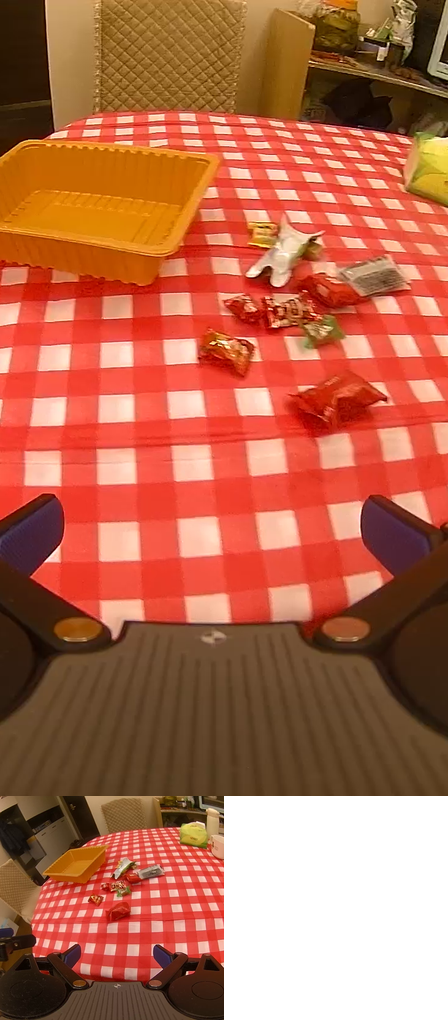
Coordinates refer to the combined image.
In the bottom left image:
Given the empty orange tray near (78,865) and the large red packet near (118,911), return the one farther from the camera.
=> the empty orange tray
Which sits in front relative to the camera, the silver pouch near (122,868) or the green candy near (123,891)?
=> the green candy
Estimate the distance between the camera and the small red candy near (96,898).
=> around 15.3 inches
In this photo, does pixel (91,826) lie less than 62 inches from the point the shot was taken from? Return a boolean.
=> false
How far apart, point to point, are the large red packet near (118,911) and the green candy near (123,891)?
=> around 3.2 inches
